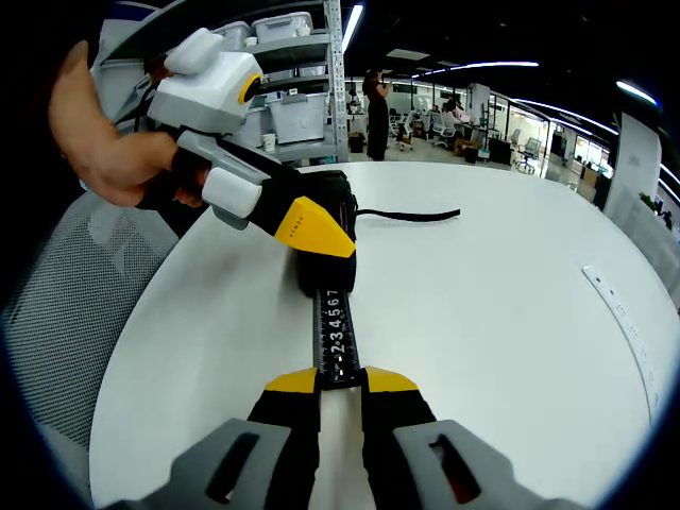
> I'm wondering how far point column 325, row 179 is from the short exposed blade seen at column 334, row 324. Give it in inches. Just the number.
4.0
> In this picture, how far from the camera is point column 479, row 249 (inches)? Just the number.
8.7
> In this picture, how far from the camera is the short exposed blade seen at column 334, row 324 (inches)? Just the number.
5.6
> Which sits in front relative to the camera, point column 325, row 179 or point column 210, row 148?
point column 210, row 148
